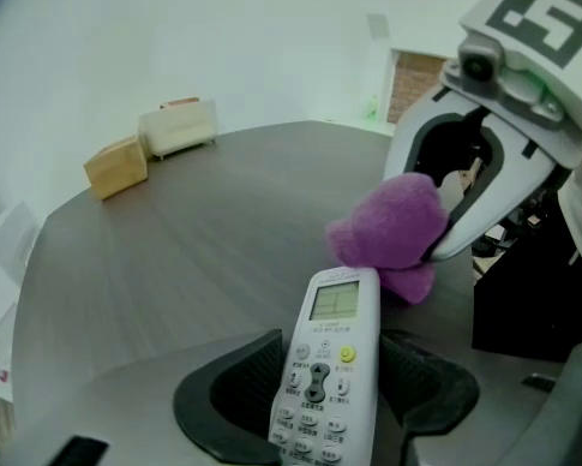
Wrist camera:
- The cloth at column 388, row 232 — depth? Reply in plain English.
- The estimated depth of the cloth at column 388, row 232 from the camera is 0.082 meters.
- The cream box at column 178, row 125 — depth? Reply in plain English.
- The estimated depth of the cream box at column 178, row 125 from the camera is 0.419 meters.
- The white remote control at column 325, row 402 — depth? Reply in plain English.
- The estimated depth of the white remote control at column 325, row 402 from the camera is 0.058 meters.
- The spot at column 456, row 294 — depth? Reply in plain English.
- The estimated depth of the spot at column 456, row 294 from the camera is 0.112 meters.
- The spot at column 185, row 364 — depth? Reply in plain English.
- The estimated depth of the spot at column 185, row 364 from the camera is 0.094 meters.
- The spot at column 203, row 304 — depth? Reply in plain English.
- The estimated depth of the spot at column 203, row 304 from the camera is 0.128 meters.
